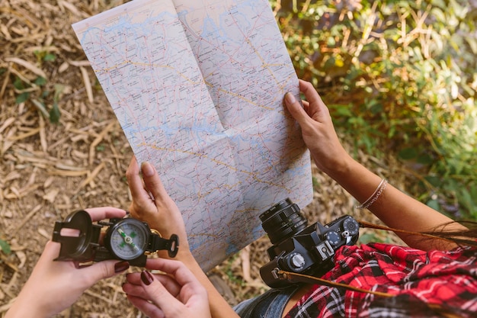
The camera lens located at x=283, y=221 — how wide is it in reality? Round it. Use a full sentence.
The width of the camera lens located at x=283, y=221 is 6 cm.
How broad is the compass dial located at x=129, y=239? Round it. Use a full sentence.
Width-wise, the compass dial located at x=129, y=239 comes in at 5 cm.
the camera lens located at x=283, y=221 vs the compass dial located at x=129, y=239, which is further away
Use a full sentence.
Of the camera lens located at x=283, y=221 and the compass dial located at x=129, y=239, the more distant from the viewpoint is the camera lens.
